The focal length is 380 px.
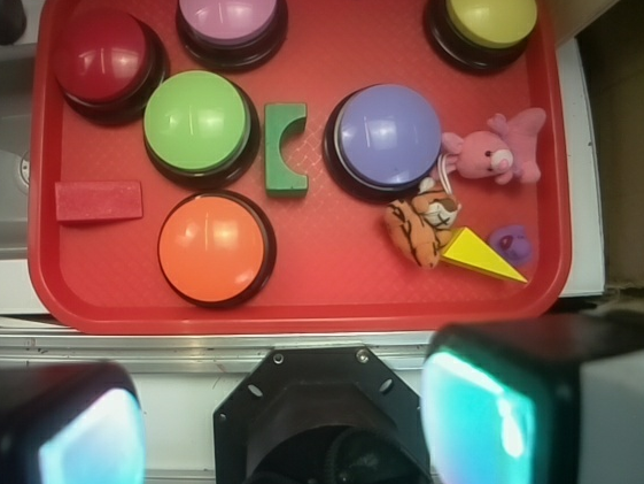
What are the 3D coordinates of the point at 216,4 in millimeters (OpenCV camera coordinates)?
(-75, -172, 263)

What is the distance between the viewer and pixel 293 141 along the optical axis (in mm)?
293

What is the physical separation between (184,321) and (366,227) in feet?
0.508

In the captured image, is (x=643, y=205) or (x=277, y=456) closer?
(x=277, y=456)

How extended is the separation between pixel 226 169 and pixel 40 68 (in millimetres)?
175

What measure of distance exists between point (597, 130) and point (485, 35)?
0.139 meters

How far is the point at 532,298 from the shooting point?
11.80 inches

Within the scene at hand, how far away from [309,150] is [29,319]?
25.8 centimetres

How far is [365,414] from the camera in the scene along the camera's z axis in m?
0.223

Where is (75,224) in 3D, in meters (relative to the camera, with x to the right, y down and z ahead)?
(-0.191, -0.014, 0.274)

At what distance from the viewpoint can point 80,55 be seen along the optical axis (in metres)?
0.254

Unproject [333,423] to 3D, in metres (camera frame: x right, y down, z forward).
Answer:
(0.007, 0.098, 0.202)

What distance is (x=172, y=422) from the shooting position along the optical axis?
274mm

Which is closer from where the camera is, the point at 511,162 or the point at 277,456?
the point at 277,456

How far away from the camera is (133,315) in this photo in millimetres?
269

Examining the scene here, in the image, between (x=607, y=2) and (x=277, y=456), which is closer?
(x=277, y=456)

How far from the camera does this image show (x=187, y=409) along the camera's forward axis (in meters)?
0.276

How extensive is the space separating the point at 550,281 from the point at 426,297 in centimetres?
9.7

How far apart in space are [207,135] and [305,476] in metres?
0.219

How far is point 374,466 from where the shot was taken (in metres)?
0.191

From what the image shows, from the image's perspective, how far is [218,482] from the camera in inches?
10.03
